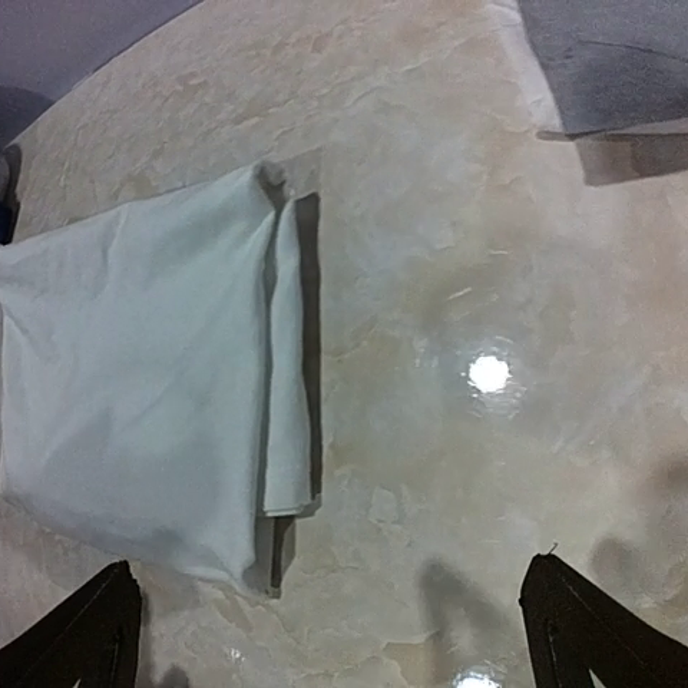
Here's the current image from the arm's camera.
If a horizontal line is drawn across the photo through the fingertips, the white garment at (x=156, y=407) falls above it.
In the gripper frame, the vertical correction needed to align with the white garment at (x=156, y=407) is 4.6 cm down.
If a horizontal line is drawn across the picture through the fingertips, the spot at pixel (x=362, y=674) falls below it.
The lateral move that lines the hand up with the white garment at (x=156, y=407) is 8.9 cm to the left.
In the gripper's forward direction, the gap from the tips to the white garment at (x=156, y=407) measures 14.5 cm.
